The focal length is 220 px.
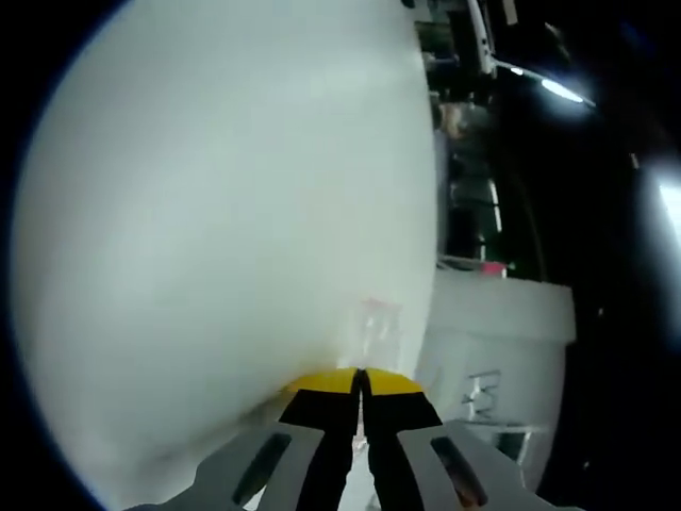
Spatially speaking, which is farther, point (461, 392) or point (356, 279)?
point (461, 392)

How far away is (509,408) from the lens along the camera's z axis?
1507 mm

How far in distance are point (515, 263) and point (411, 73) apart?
277.6cm

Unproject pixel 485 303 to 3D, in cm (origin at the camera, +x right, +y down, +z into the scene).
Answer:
(142.3, 42.7, 214.3)

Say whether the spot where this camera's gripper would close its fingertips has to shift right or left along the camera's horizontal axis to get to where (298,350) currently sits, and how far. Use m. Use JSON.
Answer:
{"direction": "left", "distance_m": 0.034}

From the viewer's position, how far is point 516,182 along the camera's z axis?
8.821 feet

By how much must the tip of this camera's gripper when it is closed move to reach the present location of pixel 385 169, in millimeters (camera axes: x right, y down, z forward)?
(12, -127, 31)

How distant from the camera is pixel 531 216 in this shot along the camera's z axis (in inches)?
94.99

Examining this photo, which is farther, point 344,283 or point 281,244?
point 344,283

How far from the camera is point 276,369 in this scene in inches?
2.87

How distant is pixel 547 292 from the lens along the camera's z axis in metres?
1.918

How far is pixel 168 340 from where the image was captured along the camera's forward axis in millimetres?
36

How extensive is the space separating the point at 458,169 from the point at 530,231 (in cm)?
139.5

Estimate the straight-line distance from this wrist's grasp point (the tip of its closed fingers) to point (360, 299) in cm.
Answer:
3.7

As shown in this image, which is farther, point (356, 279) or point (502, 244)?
point (502, 244)

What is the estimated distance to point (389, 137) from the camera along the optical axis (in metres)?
0.161

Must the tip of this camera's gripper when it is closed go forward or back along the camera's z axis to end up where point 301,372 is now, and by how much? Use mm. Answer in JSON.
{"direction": "back", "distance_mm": 39}

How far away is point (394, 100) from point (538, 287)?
2.818 m

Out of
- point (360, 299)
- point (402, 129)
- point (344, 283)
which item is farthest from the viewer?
point (402, 129)

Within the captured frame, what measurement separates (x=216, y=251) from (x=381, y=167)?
132 mm

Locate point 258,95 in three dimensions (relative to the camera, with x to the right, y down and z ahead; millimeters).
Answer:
(-28, -49, 47)

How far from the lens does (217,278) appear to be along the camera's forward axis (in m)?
0.049

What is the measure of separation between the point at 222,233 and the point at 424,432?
0.082m

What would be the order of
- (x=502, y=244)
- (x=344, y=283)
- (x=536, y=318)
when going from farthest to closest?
(x=502, y=244) > (x=536, y=318) > (x=344, y=283)

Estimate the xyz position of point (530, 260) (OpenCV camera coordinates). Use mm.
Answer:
(2183, -55, 2194)

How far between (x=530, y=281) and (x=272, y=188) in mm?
2894

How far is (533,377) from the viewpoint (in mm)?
1575
